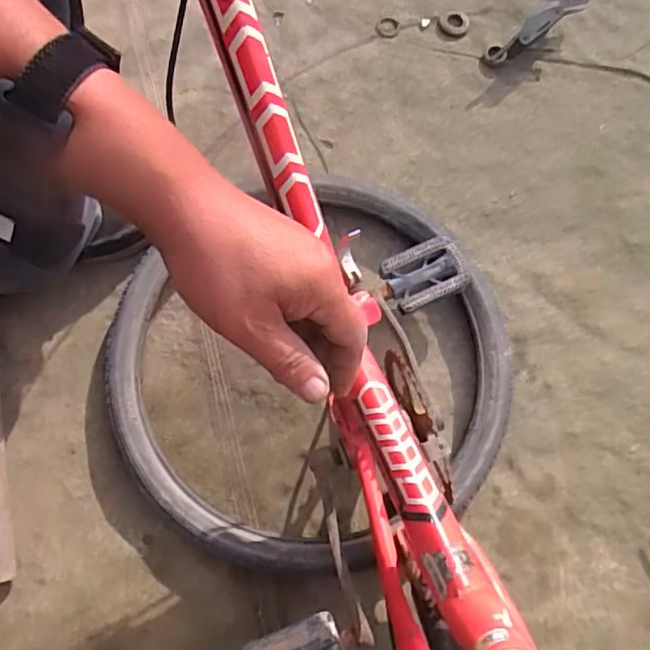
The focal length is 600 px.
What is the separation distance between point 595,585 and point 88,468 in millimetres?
600

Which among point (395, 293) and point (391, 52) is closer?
point (395, 293)

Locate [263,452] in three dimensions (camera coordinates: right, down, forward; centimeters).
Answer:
(-7.3, 15.2, 71.7)

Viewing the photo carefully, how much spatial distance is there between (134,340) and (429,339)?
35.0 centimetres

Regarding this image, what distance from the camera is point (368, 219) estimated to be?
753 mm

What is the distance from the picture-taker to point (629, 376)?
744 millimetres

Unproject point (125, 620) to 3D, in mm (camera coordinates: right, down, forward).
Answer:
(-217, 322, 658)

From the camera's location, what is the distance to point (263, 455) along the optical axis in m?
0.72

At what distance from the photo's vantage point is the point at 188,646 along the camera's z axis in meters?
0.66

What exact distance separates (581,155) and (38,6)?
697 mm

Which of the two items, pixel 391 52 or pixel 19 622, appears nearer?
pixel 19 622

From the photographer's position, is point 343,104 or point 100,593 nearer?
point 100,593

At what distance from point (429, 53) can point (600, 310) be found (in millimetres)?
408

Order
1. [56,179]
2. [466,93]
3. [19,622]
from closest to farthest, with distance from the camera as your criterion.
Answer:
1. [56,179]
2. [19,622]
3. [466,93]

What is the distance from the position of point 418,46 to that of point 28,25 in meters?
0.66

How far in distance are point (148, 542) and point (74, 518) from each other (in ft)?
0.29

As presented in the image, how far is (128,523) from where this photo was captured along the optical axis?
0.68 meters

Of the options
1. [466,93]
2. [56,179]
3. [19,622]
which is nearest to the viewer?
[56,179]

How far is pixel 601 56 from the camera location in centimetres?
82.0

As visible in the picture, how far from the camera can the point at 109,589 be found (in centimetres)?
66.1

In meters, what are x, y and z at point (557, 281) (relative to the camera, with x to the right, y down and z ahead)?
(0.293, -0.055, 0.761)

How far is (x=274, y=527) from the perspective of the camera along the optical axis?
691 mm

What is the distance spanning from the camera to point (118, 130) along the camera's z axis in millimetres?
274
